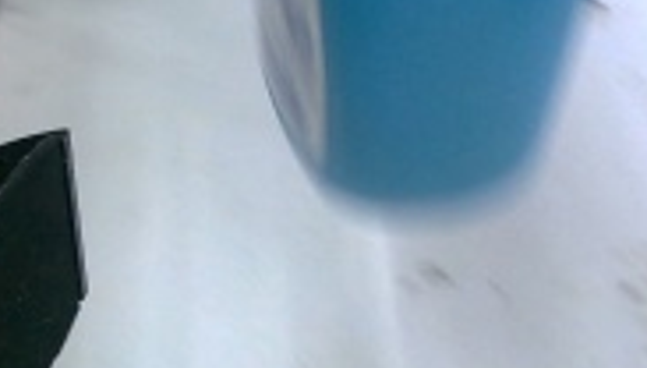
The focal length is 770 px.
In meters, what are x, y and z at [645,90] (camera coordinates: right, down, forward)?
(0.125, -0.037, 0.301)

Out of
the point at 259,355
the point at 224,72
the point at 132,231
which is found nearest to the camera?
the point at 259,355

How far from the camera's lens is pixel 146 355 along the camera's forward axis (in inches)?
9.82

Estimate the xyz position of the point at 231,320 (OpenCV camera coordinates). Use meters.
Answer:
(-0.030, 0.044, 0.255)

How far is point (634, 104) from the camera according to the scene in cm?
29.7

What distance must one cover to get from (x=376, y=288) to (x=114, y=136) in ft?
0.38

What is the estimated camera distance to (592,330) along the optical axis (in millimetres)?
252

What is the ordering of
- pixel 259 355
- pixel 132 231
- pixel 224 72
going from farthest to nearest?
pixel 224 72 → pixel 132 231 → pixel 259 355

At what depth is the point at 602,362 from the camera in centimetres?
24.7

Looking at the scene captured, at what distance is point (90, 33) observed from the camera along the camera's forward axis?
0.32 metres

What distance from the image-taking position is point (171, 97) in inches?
11.92

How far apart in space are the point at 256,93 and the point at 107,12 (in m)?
0.08

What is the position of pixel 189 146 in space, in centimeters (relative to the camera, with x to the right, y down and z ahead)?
(-5.1, -1.4, 29.1)

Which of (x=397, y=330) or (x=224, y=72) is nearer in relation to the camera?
(x=397, y=330)

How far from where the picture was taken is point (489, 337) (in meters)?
0.25

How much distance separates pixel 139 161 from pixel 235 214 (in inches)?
1.72

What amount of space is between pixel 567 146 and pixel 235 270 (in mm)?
130

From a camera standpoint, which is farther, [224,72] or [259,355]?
[224,72]

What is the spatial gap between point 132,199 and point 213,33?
0.08 meters

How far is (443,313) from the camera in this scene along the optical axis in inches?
10.07

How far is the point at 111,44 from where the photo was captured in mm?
318

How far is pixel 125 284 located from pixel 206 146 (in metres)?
0.06
